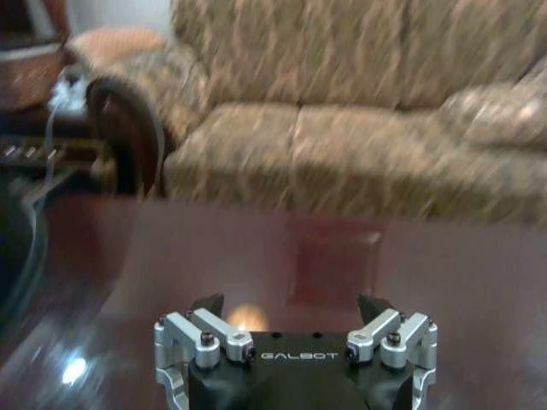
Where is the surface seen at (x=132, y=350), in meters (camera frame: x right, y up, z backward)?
(-0.229, -0.168, -0.434)

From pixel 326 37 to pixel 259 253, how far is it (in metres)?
1.186

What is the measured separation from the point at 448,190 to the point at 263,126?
786 mm

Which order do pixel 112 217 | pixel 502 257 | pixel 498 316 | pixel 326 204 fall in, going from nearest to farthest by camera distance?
pixel 498 316 < pixel 502 257 < pixel 112 217 < pixel 326 204

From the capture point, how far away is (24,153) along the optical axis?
1.354m

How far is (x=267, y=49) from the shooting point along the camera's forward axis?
1503mm

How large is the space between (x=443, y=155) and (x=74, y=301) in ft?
3.998

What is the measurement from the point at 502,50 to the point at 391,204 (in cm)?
92.2

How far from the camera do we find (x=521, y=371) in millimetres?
413

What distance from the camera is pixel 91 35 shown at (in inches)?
60.58

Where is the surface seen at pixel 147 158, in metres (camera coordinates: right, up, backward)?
(-0.555, 0.164, -1.184)

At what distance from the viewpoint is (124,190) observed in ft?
4.238

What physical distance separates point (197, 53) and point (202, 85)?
0.472 ft

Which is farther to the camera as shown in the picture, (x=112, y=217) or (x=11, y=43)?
(x=11, y=43)

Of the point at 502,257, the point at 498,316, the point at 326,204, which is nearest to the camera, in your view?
the point at 498,316

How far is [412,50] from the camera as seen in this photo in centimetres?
142.5

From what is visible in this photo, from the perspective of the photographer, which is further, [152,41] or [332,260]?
[152,41]

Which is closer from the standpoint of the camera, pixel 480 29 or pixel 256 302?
pixel 256 302

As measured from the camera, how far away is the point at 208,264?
57.3 centimetres

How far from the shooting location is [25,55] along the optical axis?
1.271 metres

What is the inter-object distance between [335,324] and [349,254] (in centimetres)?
15.7

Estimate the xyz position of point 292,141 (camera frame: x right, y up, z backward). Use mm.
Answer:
(69, 219, -1191)

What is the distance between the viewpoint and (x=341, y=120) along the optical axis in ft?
4.442
